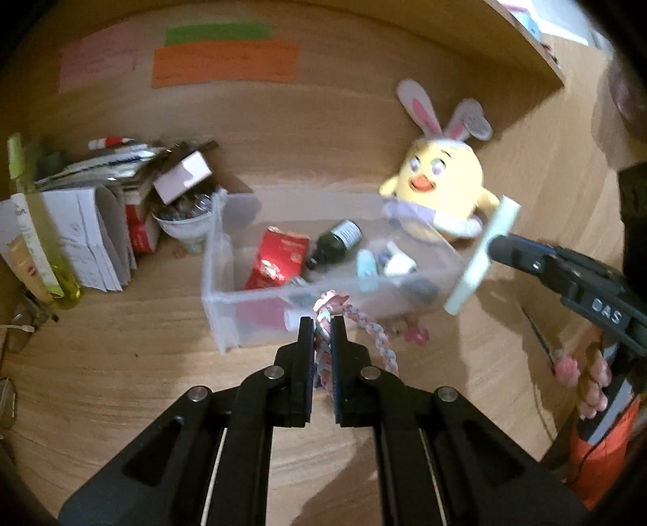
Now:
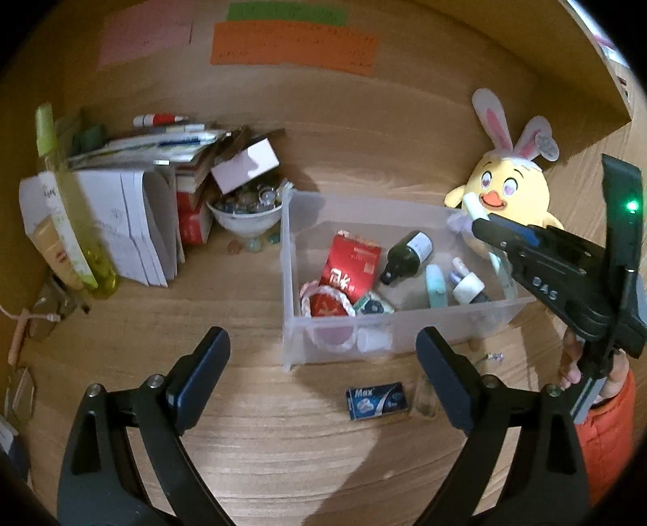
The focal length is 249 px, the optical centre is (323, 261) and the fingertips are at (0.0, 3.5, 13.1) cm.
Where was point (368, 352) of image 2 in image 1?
[293, 331]
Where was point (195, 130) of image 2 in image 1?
[138, 149]
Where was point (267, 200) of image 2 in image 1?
[203, 206]
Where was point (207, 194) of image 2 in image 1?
[152, 206]
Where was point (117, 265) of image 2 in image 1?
[79, 276]
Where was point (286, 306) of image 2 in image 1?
[203, 284]
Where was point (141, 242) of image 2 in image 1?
[97, 251]
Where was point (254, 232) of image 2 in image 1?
[194, 236]
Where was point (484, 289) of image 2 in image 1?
[415, 265]
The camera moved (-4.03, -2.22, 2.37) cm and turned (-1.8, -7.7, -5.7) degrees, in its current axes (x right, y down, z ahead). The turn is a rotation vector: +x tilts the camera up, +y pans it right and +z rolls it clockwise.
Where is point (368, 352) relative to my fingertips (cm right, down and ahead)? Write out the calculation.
Same point in image 1: (293, 331)
Lens distortion: small
Without the rotation = (293, 331) rotated by (1.8, 7.7, 5.7) degrees = (320, 320)
Disparity in x = 320 − 368 = -48 px
Pixels from centre = 320 − 323 = -3 px
Depth = (focal length × move right − pixels from centre × move ahead) ÷ disparity = (249 × (-4.03) − (-3) × 2.37) ÷ (-48) = (-1003.47 − (-7.11)) ÷ (-48) = -996.36 ÷ (-48) = 20.8 cm
Right of the camera ≈ 3.9 cm
Down from the camera ≈ 8.0 cm
From the fingertips = (right, down, depth) − fingertips = (3.9, 8.0, 20.8) − (0.0, 3.5, 13.1) = (3.9, 4.5, 7.7) cm
Is that point where the fingertips would close? no
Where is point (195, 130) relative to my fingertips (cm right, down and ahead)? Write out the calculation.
Same point in image 1: (138, 149)
Lens distortion: too large to triangulate
Depth by eye ≈ 20.7 cm
Right of the camera ≈ -13.2 cm
Down from the camera ≈ -13.5 cm
From the fingertips = (right, down, depth) − fingertips = (-13.2, -13.5, 20.7) − (0.0, 3.5, 13.1) = (-13.2, -17.0, 7.6) cm
Is that point where the fingertips would close? no
